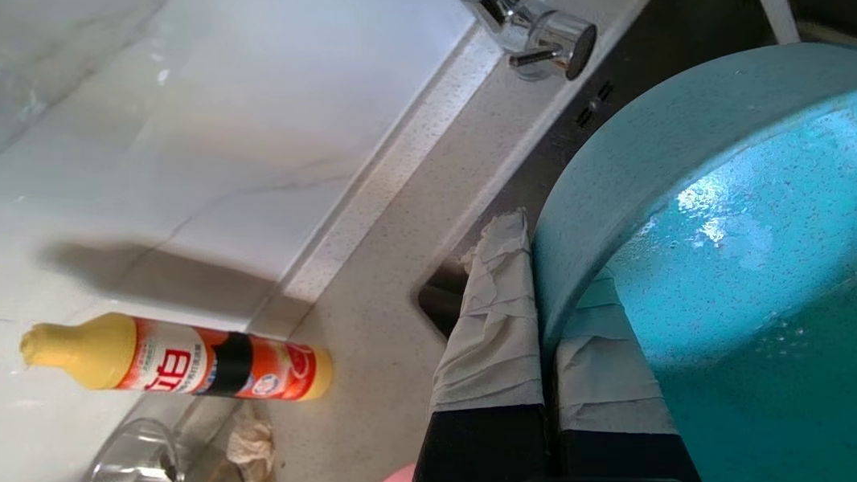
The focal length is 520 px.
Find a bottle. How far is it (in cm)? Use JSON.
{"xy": [122, 351], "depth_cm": 35.3}
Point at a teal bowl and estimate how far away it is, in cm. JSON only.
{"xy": [772, 197], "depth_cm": 15.7}
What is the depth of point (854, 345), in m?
0.168
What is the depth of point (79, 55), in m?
0.324
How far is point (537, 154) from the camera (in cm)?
48.5
